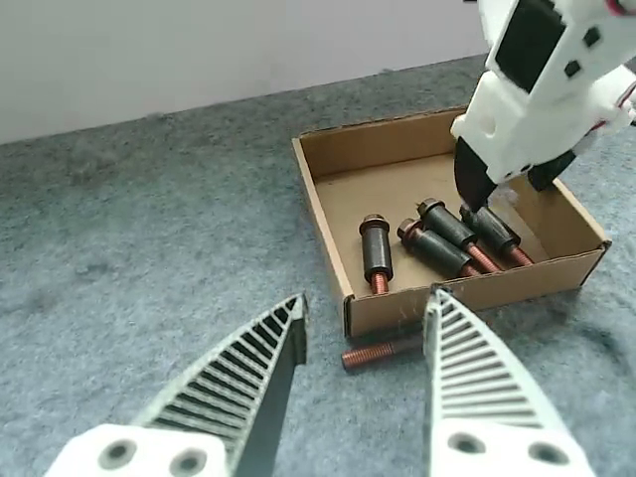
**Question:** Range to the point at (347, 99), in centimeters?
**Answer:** 45.0

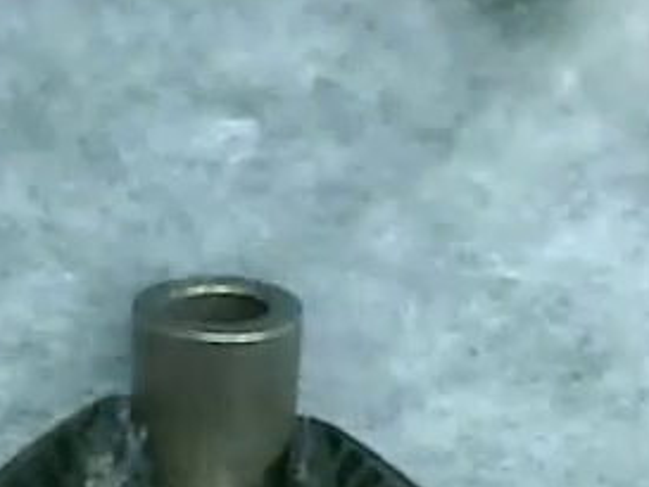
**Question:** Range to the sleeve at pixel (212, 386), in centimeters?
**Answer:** 10.6

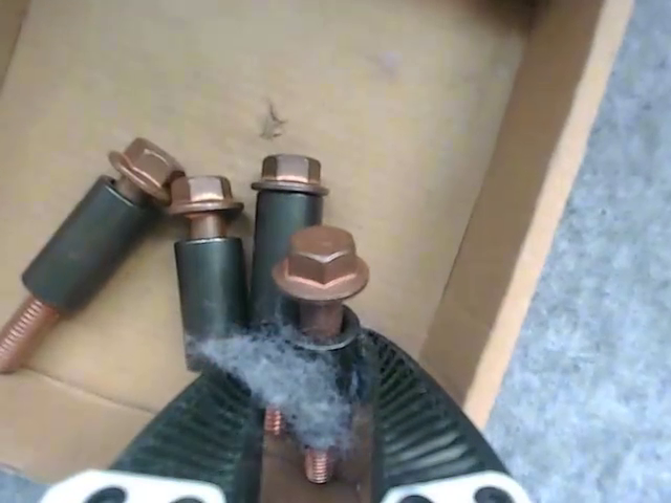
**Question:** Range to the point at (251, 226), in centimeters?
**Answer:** 13.7

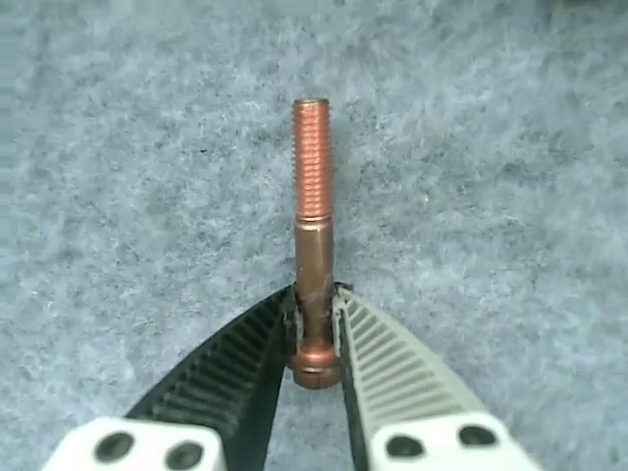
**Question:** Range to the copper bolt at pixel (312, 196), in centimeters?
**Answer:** 10.9

